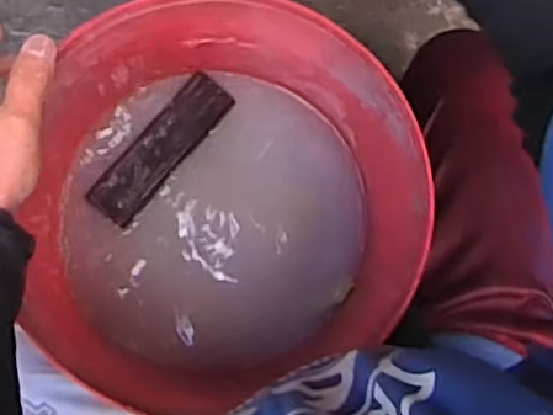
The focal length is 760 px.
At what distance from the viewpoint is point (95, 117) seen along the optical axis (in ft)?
2.321

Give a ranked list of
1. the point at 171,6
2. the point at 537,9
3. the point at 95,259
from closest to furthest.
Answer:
the point at 537,9
the point at 171,6
the point at 95,259

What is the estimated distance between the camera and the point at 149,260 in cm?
70.2

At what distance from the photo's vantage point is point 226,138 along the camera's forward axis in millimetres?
714

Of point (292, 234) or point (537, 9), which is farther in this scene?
point (292, 234)

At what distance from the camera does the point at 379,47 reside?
96.7cm

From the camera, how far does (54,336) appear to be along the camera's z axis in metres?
0.651

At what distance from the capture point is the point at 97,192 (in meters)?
0.694

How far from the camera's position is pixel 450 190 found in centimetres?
64.9

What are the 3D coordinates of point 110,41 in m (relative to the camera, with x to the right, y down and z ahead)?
(-0.129, -0.129, 0.598)

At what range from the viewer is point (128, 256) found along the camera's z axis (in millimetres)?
700

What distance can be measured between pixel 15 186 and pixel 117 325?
245 millimetres

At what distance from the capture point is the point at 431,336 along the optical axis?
62.4 cm

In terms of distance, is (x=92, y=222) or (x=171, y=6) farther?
(x=92, y=222)

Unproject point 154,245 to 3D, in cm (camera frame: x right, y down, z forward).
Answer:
(-11.0, 3.5, 70.3)

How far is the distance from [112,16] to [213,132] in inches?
7.34

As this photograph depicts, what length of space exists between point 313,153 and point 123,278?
20.9 centimetres

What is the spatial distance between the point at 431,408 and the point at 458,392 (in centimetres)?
1.2

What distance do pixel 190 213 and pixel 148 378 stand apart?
15.0 centimetres

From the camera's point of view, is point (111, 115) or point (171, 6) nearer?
point (171, 6)

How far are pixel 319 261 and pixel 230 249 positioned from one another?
84mm

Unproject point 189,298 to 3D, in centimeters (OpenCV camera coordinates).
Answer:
(-7.9, 8.3, 70.5)

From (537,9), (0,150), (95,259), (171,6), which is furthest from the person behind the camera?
(95,259)
